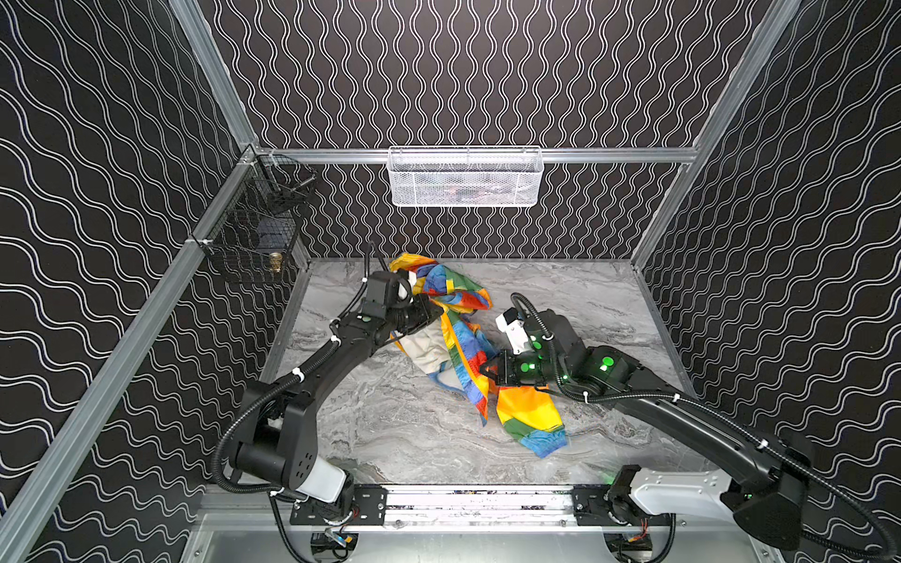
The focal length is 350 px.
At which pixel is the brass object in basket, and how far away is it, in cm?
(275, 256), 82.4 cm
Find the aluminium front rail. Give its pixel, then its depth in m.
(438, 510), 0.762 m
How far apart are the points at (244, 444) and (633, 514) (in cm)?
67.7
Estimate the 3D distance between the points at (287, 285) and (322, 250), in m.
0.17
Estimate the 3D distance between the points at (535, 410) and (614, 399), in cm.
37.3
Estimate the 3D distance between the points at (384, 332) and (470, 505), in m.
0.44
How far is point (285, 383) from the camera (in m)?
0.48
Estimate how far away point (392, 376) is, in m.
0.95
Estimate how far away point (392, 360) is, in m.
0.99
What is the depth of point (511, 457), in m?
0.82
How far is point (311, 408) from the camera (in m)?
0.45
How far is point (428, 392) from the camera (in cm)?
92.3
